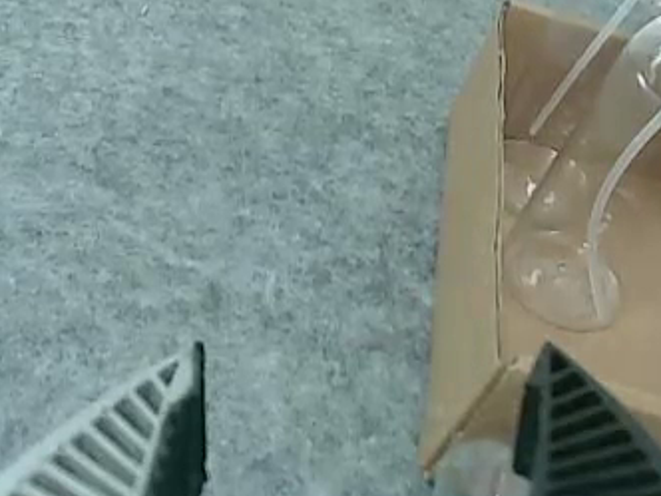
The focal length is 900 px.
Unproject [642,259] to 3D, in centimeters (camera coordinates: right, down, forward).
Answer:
(9.8, 0.4, 28.7)

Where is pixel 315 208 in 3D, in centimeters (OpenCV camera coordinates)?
(-0.5, -1.3, 29.2)

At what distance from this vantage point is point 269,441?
229mm

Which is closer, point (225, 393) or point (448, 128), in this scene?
point (225, 393)

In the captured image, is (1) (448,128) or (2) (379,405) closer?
(2) (379,405)

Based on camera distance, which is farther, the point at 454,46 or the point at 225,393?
the point at 454,46

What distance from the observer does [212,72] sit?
327 millimetres

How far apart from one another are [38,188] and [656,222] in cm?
18.2

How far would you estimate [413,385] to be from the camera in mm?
253

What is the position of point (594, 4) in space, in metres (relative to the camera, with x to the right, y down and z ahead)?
(0.075, -0.070, 0.258)

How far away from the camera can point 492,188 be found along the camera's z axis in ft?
0.828

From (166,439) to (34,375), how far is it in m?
0.131

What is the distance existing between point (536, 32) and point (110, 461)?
0.805 feet

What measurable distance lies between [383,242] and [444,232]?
2.0 cm

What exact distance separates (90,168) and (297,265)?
7.2 centimetres

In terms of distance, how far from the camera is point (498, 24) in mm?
302

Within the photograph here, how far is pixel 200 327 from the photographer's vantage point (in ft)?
0.809

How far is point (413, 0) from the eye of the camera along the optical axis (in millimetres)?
401

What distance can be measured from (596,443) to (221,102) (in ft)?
0.764

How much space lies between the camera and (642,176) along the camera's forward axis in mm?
248

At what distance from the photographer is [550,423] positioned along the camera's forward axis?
0.113 metres
